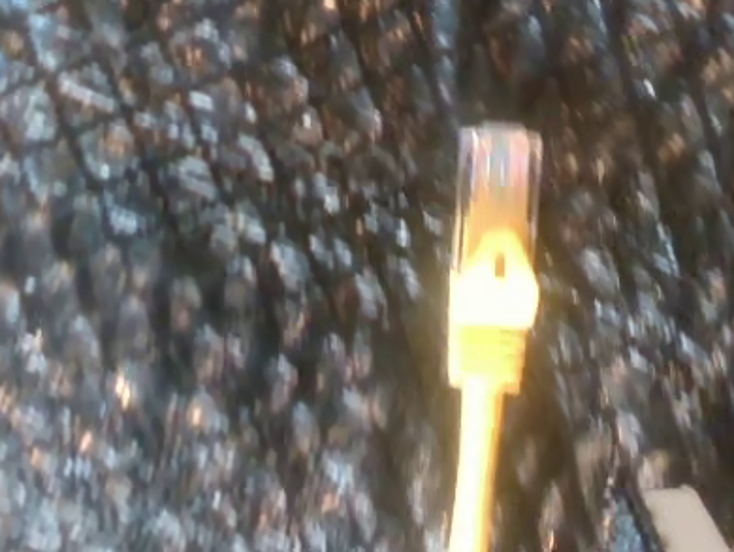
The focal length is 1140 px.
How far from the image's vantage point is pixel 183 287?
0.176 meters

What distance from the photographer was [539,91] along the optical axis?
6.66 inches

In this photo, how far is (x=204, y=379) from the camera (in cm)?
18.2

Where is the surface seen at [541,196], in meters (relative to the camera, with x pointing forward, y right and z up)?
(0.175, 0.026, 0.012)

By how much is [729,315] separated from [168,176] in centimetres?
8.9

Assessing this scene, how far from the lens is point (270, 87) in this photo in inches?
6.55

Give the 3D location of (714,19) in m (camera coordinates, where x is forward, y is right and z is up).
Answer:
(0.167, 0.050, 0.037)

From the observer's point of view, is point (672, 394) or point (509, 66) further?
point (672, 394)

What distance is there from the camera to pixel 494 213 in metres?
0.170

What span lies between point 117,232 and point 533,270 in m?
0.063

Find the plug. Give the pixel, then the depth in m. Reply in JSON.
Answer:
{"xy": [495, 219], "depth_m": 0.170}

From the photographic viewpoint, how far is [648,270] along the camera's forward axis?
180mm

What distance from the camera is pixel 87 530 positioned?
0.189m

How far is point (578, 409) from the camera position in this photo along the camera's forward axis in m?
0.187

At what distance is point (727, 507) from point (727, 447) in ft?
0.036

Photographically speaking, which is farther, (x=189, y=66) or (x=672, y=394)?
(x=672, y=394)

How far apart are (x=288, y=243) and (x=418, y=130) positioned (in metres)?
0.026
